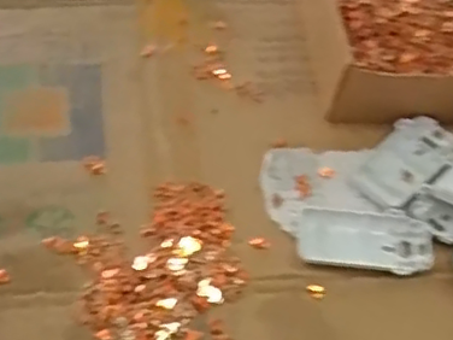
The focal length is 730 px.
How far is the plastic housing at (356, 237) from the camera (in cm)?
54.4
